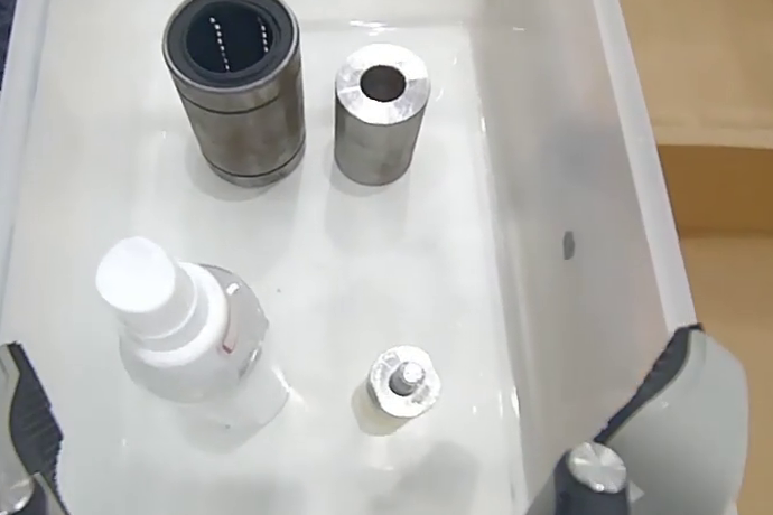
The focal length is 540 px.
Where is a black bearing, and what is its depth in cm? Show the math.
Location: (238, 78)
Opposite edges: (175, 90), (303, 80)
Apparent size = √((303 − 175)² + (90 − 80)²) = 128 px
Actual size ≈ 4.8 cm
Distance from the camera = focal length × actual size / apparent size = 540 × 4.8 / 128 = 20.2 cm
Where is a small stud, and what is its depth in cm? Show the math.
Location: (394, 392)
Opposite edges: (384, 352), (421, 413)
Apparent size = √((421 − 384)² + (413 − 352)²) = 71 px
Actual size ≈ 2.5 cm
Distance from the camera = focal length × actual size / apparent size = 540 × 2.5 / 71 = 19.0 cm
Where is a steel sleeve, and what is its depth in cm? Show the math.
Location: (380, 115)
Opposite edges: (379, 185), (384, 43)
Apparent size = √((384 − 379)² + (185 − 43)²) = 142 px
Actual size ≈ 6.0 cm
Distance from the camera = focal length × actual size / apparent size = 540 × 6.0 / 142 = 22.8 cm
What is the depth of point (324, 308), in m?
0.243
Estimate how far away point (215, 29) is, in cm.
21.5
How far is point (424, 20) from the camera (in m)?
0.279
